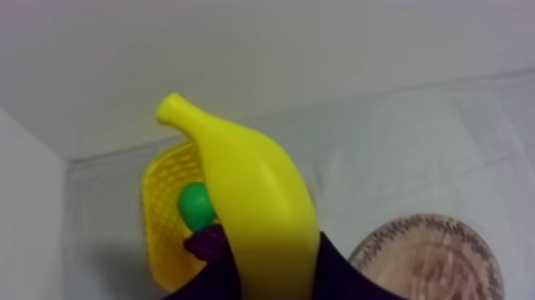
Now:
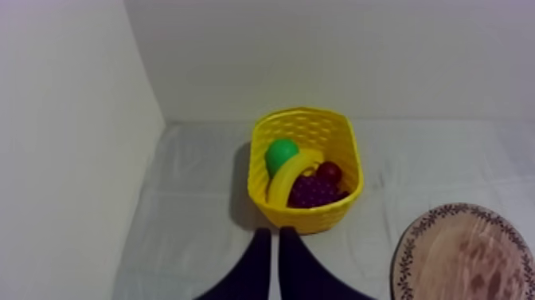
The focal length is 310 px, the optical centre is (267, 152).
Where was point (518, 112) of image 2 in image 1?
[475, 72]
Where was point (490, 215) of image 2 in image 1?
[448, 223]
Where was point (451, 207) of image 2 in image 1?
[401, 223]
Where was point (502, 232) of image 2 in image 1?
[463, 242]
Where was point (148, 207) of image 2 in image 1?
[77, 276]
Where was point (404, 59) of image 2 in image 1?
[326, 42]
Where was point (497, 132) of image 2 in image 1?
[451, 102]
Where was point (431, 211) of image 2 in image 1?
[375, 234]
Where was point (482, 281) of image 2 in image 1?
out of view
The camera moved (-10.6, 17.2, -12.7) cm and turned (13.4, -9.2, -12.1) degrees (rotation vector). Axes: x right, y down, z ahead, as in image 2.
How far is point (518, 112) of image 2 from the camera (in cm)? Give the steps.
Match in image 1: (475, 72)
Lens distortion: too large to triangulate
Depth: about 65.6 cm
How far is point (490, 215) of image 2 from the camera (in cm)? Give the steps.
Match in image 1: (448, 223)
Lens distortion: too large to triangulate
Depth: about 50.0 cm
